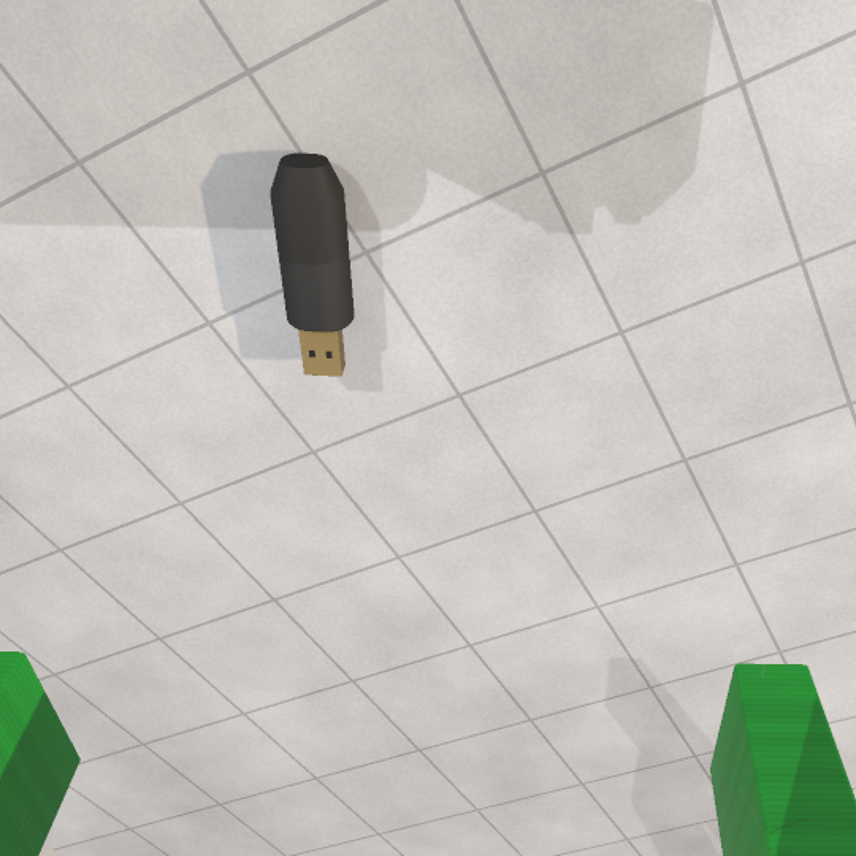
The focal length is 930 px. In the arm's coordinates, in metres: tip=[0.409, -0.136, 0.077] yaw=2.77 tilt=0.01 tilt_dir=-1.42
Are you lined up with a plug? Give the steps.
Plug: at (314, 259)
Going straight down, the gripper lands at: (461, 265)
Gap right in the picture ≈ -0.027 m
Gap up in the picture ≈ 0.007 m
Picture right, in the arm's axes = (cos(yaw), sin(yaw)) = (cos(2.77), sin(2.77)) = (-0.932, 0.363)
Picture up, in the arm's axes = (-sin(yaw), cos(yaw)) = (-0.363, -0.932)
Move = gap right × picture right + gap up × picture up = -0.027 × (-0.932, 0.363) + 0.007 × (-0.363, -0.932) = (0.023, -0.016) m
New position = tip + move = (0.409, -0.136) + (0.023, -0.016) = (0.432, -0.152) m
Distance to move = √(0.023² + (-0.016)²) = 0.028 m
Lined up (within 0.02 m)? 0.028 ≥ 0.02, so no
